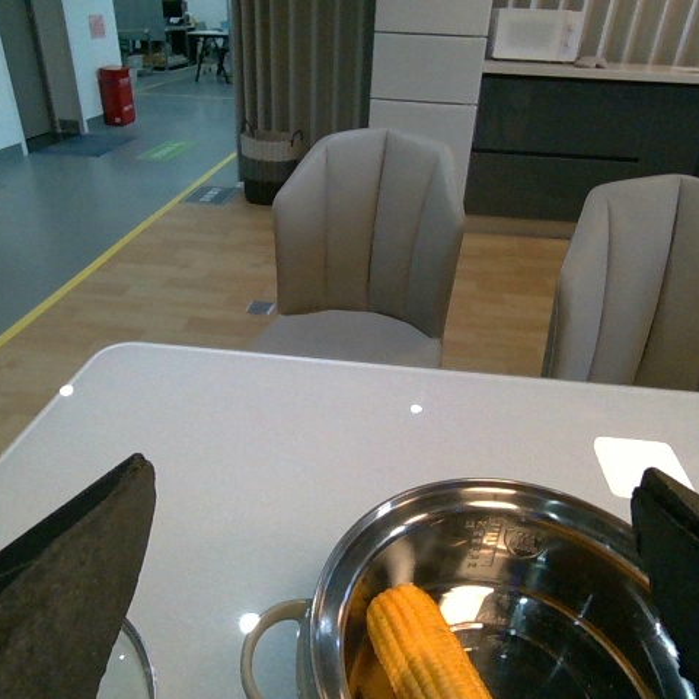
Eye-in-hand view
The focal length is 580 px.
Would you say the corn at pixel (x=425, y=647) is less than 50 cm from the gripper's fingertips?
yes
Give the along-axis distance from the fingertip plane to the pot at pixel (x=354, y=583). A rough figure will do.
approx. 15 cm
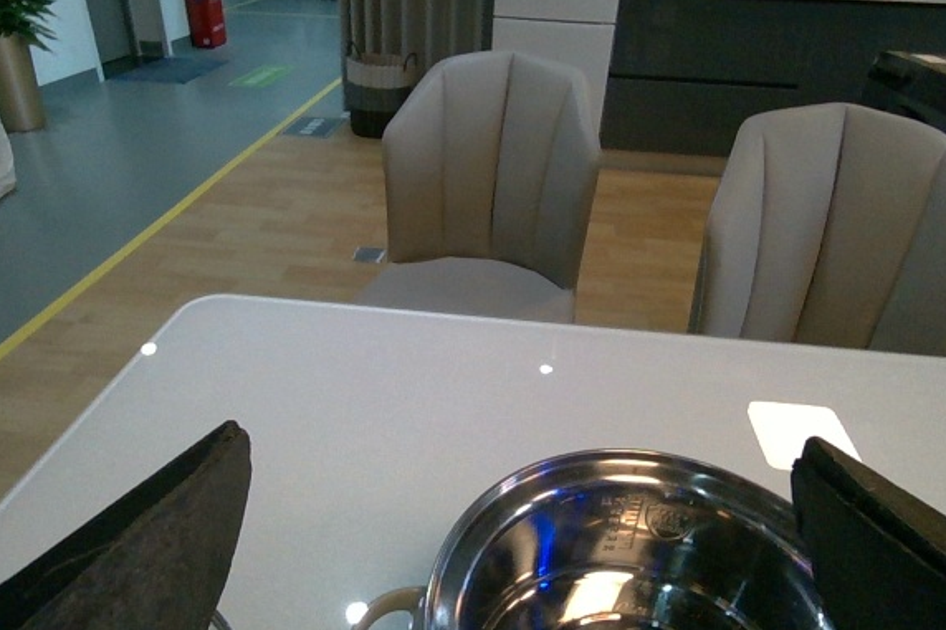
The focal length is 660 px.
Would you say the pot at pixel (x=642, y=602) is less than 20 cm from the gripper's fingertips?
no
